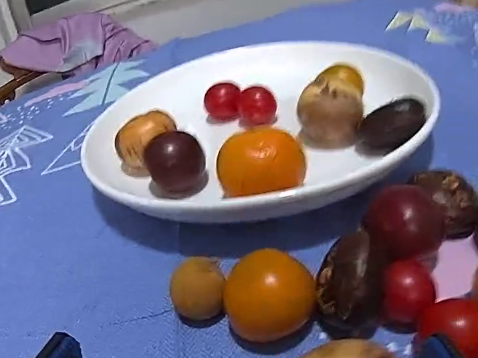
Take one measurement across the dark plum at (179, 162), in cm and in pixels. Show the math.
Real size ≈ 3.5 cm
Endpoints: (149, 171), (205, 156)
Size in pixels = √((205 - 149)² + (171 - 156)²) = 58 px
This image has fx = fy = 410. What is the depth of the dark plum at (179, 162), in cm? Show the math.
Depth = focal length · real size / size in pixels = 410 · 3.5 / 58 = 24.7 cm
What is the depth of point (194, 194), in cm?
25.2
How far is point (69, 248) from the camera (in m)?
0.247
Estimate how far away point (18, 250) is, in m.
0.255
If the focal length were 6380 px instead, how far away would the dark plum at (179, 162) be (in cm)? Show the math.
Depth = focal length · real size / size in pixels = 6380 · 3.5 / 58 = 385.0 cm
